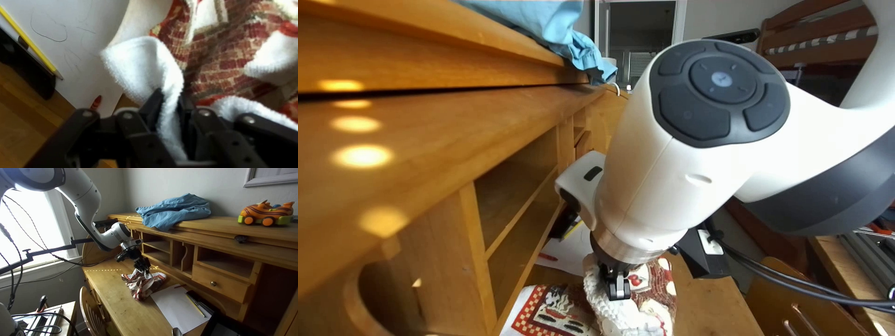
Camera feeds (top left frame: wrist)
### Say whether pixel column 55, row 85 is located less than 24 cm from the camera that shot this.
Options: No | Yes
No

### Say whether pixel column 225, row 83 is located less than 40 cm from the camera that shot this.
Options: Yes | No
Yes

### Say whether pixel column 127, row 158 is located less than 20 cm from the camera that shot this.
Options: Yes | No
Yes

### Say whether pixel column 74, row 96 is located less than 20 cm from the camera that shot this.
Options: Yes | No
No

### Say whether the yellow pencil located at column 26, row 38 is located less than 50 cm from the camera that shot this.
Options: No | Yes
Yes

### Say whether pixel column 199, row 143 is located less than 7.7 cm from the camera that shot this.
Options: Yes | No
No

